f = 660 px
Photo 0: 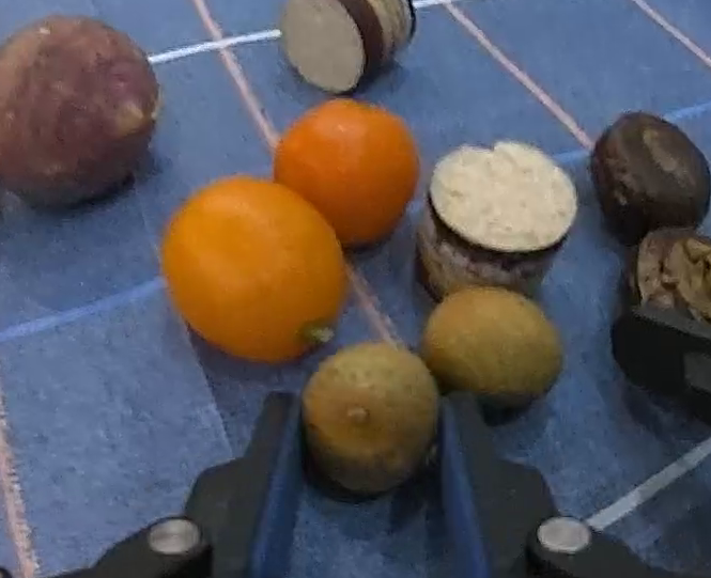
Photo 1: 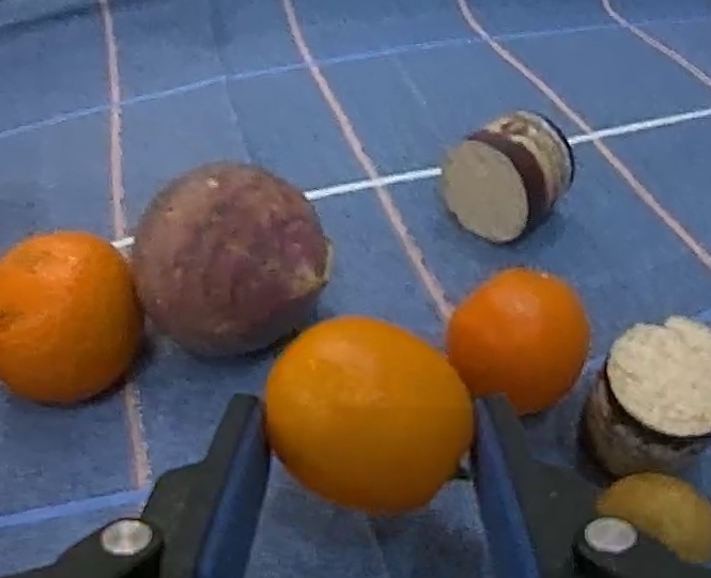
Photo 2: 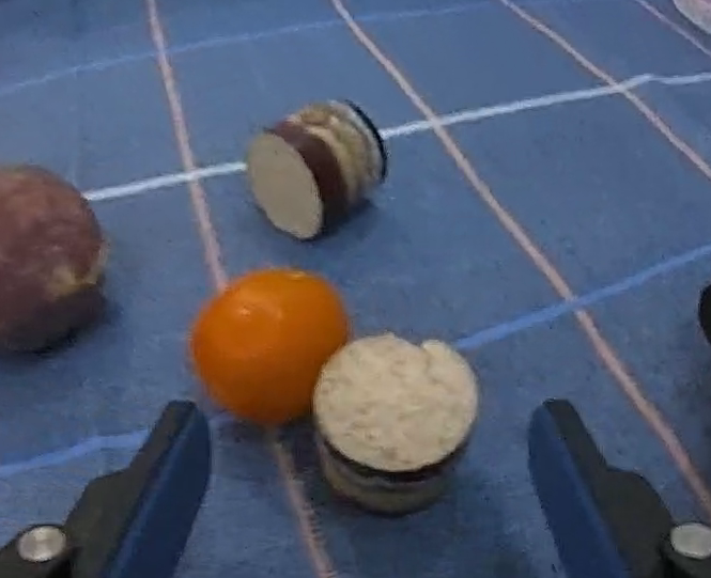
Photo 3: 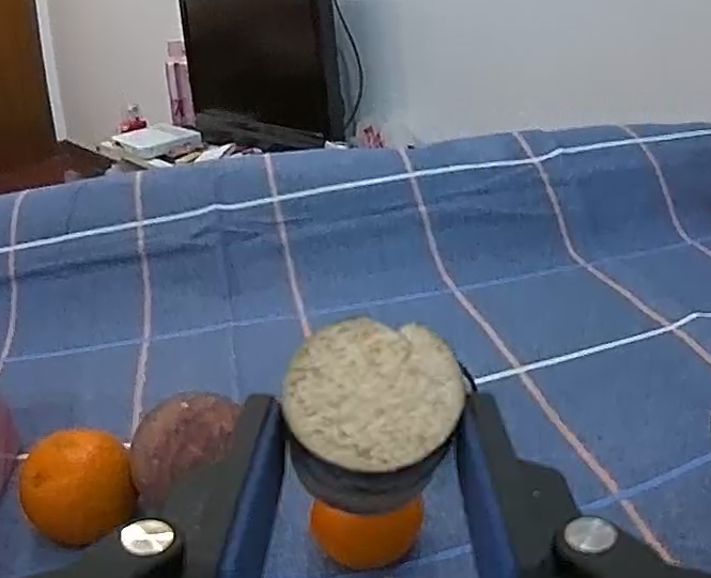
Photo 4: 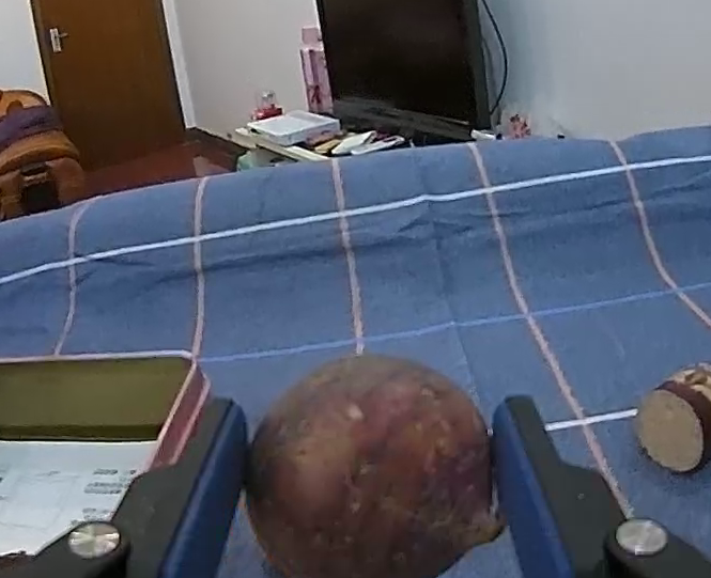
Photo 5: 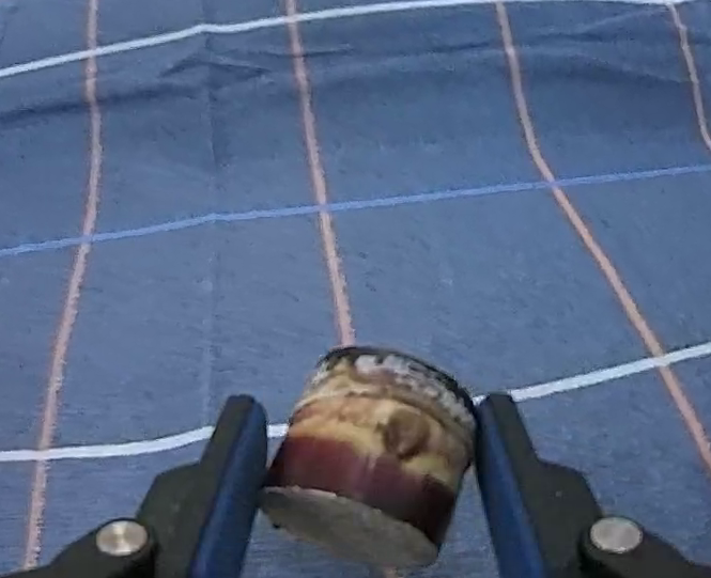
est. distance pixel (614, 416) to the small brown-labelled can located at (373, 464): 4 in
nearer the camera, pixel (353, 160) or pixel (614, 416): pixel (614, 416)
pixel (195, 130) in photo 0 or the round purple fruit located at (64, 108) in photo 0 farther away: pixel (195, 130) in photo 0
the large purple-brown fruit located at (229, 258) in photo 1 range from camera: 6 in
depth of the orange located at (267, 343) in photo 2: 5 in
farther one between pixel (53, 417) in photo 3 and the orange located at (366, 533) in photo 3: pixel (53, 417) in photo 3
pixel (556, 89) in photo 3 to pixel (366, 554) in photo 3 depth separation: 42 in
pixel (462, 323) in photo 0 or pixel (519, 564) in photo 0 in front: pixel (519, 564) in photo 0
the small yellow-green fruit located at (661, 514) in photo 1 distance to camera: 4 in
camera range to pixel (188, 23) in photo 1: 11 in
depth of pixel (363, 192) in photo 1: 8 in
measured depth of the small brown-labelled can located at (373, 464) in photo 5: 4 in
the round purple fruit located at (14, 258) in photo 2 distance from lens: 5 in
